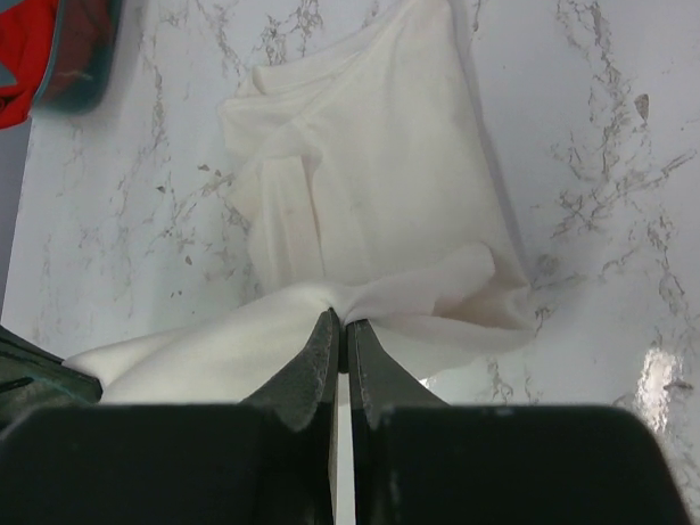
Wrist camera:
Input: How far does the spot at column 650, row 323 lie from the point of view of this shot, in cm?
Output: Around 25.1 centimetres
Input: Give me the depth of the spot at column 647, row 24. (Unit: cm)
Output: Around 25.9 centimetres
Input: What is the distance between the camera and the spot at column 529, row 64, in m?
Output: Around 0.290 metres
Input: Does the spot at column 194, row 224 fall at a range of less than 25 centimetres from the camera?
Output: No
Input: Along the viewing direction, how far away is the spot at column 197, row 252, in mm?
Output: Around 431 millimetres
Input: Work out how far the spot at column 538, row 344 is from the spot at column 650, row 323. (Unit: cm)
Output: Around 6.2 centimetres
